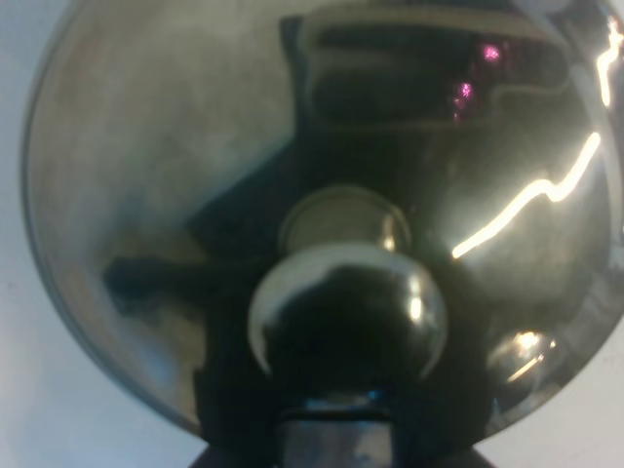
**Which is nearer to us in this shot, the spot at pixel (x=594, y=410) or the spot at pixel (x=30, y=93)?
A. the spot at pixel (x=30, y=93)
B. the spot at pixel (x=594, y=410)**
A

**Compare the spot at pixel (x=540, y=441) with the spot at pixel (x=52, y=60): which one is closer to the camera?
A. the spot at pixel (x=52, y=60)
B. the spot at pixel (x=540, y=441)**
A

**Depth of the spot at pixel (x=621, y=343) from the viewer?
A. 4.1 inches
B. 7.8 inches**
B

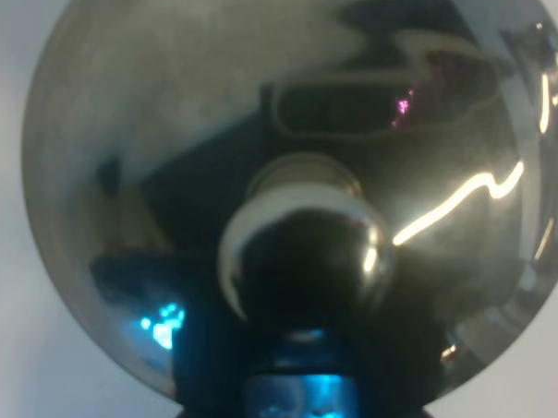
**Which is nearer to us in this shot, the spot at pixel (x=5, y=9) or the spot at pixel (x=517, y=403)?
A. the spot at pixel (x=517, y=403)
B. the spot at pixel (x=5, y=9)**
B

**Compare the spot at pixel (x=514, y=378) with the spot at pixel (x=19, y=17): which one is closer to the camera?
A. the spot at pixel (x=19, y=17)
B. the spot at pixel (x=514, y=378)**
A

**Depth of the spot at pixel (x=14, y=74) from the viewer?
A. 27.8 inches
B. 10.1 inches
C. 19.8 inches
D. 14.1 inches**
B

